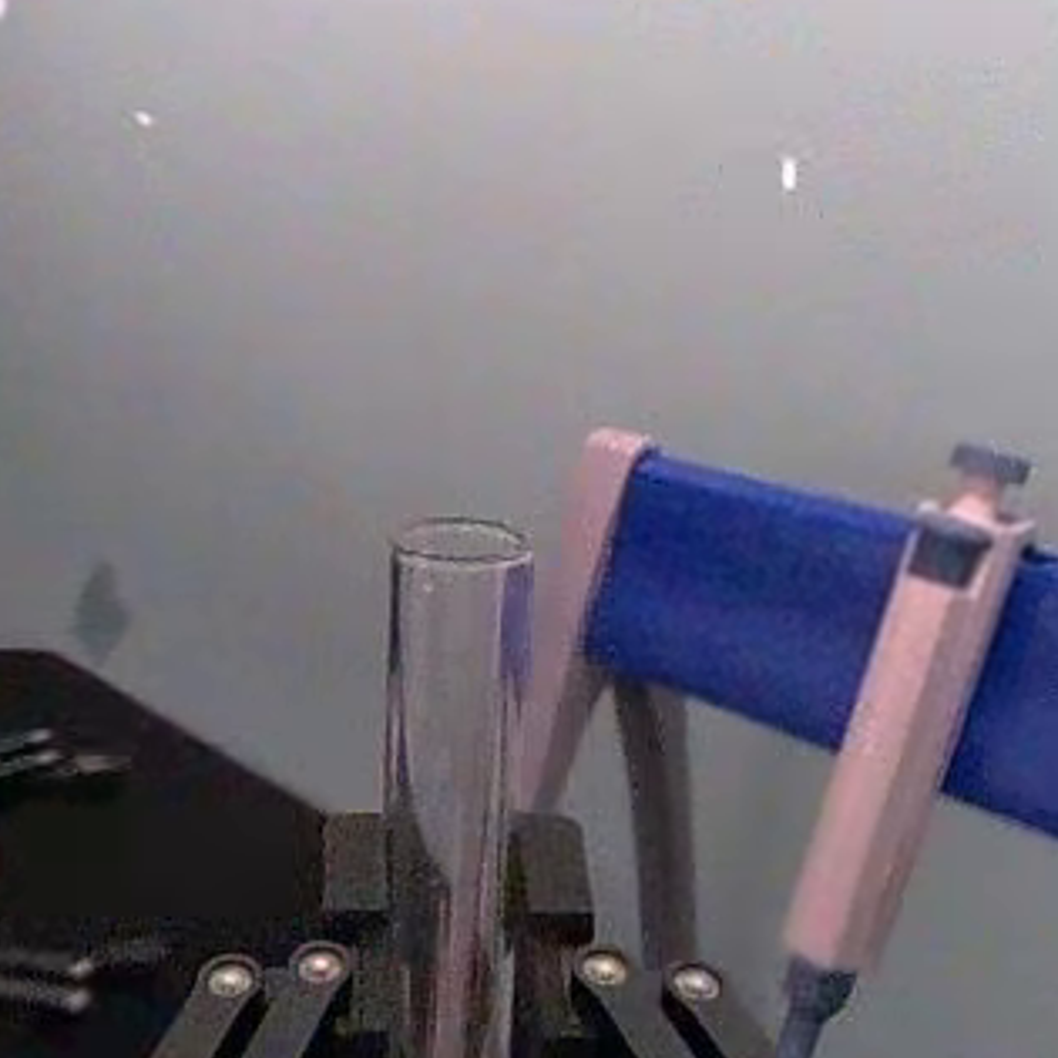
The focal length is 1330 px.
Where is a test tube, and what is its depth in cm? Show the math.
Pixel: (461, 576)
Edge pixels: (386, 819), (504, 822)
Size in the image = √((504 - 386)² + (822 - 819)²) = 118 px
Real size ≈ 1.3 cm
Depth = focal length × real size / size in the image = 1330 × 1.3 / 118 = 14.7 cm
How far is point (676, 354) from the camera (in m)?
0.537
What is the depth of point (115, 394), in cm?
84.8
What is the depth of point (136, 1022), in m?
0.544
